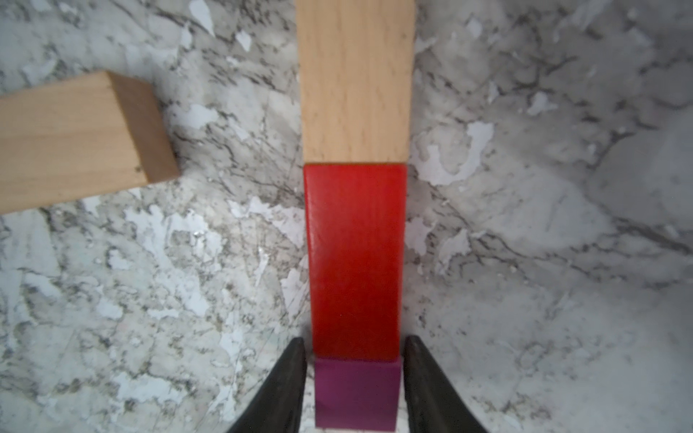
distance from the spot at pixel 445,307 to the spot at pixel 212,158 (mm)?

Around 98 mm.

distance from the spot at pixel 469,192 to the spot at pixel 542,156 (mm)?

Around 25 mm.

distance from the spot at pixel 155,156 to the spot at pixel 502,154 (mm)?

Around 109 mm.

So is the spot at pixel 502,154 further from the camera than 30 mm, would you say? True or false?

True.

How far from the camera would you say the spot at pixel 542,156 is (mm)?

Around 79 mm.

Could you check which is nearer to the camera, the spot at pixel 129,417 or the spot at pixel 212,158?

The spot at pixel 212,158.

